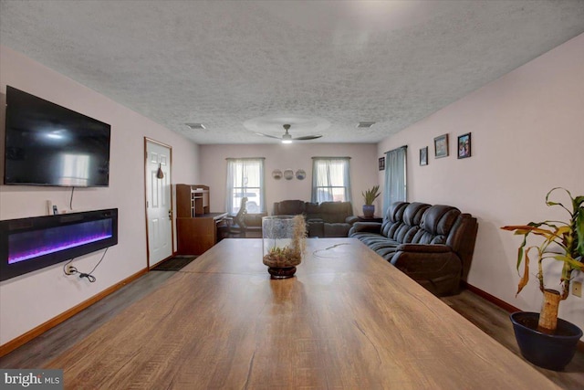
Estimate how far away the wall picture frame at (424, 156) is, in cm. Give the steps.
Opposite edges: (423, 147), (423, 166)
Real size ≈ 31.3 cm
Size in the image = 166 - 147 = 19 px
Focal length ≈ 260 px
Depth = focal length × real size / size in the image = 260 × 31.3 / 19 = 428.3 cm
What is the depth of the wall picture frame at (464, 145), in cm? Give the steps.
Opposite edges: (464, 133), (464, 158)
Real size ≈ 31.2 cm
Size in the image = 158 - 133 = 25 px
Depth = focal length × real size / size in the image = 260 × 31.2 / 25 = 324.5 cm
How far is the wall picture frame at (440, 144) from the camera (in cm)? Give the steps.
Opposite edges: (441, 134), (441, 158)
Real size ≈ 33.5 cm
Size in the image = 158 - 134 = 24 px
Depth = focal length × real size / size in the image = 260 × 33.5 / 24 = 362.9 cm
